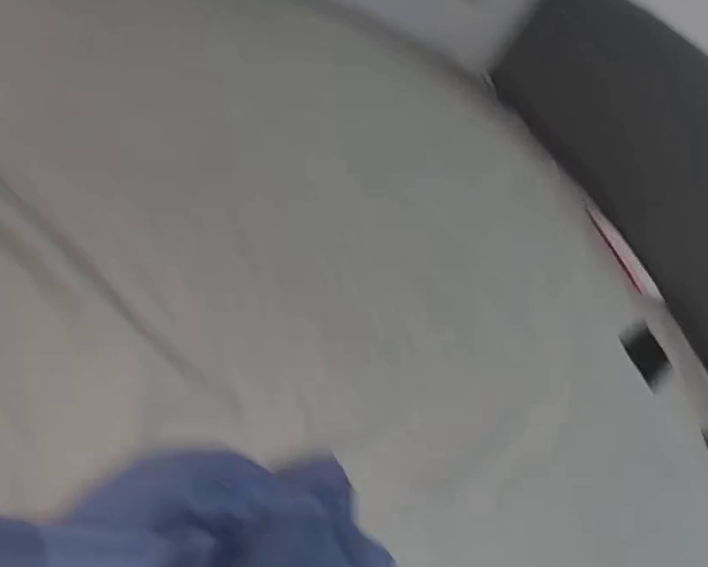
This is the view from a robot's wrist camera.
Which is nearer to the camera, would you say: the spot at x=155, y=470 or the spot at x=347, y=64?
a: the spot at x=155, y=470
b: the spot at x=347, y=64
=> a
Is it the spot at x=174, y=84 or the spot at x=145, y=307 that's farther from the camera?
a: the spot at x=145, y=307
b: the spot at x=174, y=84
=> b
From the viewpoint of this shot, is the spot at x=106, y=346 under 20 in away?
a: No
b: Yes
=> b
